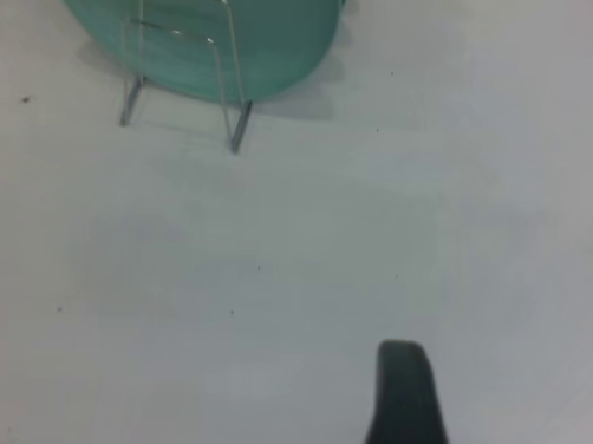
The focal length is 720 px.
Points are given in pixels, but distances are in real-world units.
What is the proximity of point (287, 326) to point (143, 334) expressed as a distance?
0.294ft

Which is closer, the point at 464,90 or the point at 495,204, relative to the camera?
the point at 495,204

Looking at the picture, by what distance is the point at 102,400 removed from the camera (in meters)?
0.42

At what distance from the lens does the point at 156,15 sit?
1.672 feet

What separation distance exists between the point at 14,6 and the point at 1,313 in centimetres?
27.0

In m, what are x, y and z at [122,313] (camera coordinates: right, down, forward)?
(-0.109, 0.057, 0.451)

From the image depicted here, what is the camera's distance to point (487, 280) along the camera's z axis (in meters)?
0.49

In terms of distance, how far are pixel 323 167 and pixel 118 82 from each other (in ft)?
0.56

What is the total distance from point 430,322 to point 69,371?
0.23m

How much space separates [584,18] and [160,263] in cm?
42.5

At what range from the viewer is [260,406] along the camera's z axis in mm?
428

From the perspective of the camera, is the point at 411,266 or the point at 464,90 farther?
the point at 464,90

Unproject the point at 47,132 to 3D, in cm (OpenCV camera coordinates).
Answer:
(-17.9, -6.4, 51.8)

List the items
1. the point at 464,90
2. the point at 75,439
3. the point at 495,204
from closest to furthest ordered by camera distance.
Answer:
the point at 75,439, the point at 495,204, the point at 464,90

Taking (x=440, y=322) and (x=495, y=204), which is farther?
(x=495, y=204)

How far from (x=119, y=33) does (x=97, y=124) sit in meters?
0.07

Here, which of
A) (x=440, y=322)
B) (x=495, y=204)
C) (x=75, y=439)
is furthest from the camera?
(x=495, y=204)

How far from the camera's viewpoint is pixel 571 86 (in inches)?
23.02

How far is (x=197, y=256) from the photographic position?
476 mm

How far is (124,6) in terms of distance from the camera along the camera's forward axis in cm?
50.6

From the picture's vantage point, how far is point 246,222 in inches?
19.41

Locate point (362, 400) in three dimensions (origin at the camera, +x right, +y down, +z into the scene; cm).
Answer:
(3.9, 10.8, 43.5)

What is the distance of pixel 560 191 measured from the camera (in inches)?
20.87
